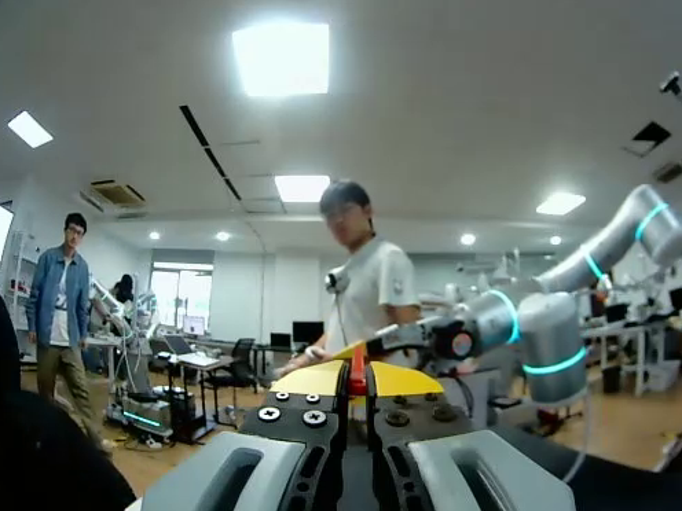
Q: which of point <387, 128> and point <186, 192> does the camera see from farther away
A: point <186, 192>
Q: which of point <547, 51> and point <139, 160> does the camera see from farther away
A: point <139, 160>
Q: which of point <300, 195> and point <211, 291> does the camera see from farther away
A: point <211, 291>
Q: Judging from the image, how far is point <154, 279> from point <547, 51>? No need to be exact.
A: 6.2m
